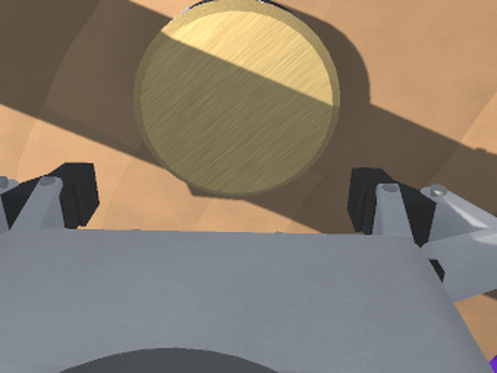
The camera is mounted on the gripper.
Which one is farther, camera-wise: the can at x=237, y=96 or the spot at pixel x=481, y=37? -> the spot at pixel x=481, y=37
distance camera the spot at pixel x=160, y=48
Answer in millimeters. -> about 147 mm
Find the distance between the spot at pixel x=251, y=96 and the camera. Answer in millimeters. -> about 158 mm
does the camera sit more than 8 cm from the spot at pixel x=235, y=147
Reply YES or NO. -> YES
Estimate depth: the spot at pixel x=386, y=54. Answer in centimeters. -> about 18.5 cm
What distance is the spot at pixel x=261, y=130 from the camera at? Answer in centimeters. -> about 16.5 cm
